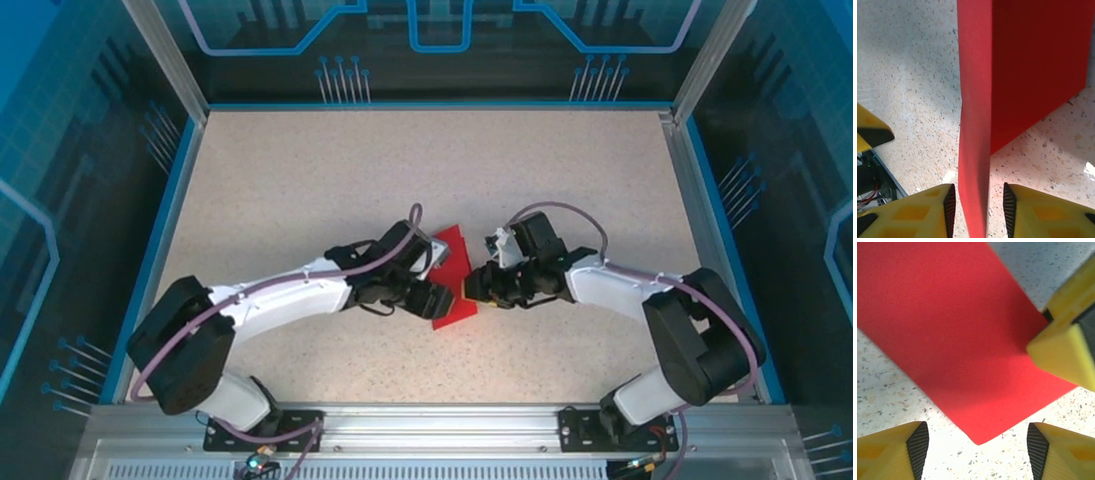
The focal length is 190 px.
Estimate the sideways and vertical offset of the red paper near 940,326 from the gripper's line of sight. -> left: 2.5 centimetres, up: 3.5 centimetres
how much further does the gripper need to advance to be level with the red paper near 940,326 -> 5.6 centimetres
